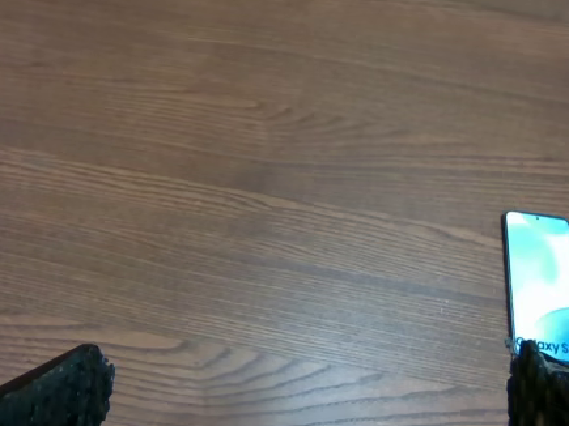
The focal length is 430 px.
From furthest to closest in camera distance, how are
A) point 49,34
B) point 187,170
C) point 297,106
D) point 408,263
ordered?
1. point 49,34
2. point 297,106
3. point 187,170
4. point 408,263

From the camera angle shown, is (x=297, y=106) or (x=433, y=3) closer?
(x=297, y=106)

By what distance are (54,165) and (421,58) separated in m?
0.47

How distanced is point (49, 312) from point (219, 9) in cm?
43.0

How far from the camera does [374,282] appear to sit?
0.42m

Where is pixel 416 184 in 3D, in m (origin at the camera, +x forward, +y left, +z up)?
(0.474, -0.151, 0.032)

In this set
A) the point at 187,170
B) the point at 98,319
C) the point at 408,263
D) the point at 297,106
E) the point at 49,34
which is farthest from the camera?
the point at 49,34

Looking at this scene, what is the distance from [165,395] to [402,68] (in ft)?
1.54

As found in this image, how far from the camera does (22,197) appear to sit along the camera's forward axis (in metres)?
0.45

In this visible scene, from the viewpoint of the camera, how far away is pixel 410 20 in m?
0.59

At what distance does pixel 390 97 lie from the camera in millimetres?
530

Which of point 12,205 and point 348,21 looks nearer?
point 12,205

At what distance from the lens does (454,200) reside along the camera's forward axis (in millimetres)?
467

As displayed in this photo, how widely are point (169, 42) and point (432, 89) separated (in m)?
0.34

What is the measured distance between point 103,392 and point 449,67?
0.58m

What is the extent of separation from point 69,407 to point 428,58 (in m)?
0.59

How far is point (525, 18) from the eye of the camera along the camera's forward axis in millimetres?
608

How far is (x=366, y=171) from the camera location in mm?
480

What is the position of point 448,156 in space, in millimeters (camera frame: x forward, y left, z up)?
(493, -195, 68)

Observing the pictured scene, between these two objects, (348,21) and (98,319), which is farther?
(348,21)

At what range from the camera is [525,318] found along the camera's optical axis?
0.40 metres

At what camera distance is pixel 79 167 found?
0.47m

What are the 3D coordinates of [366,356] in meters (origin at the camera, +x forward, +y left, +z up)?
(0.391, -0.078, -0.134)
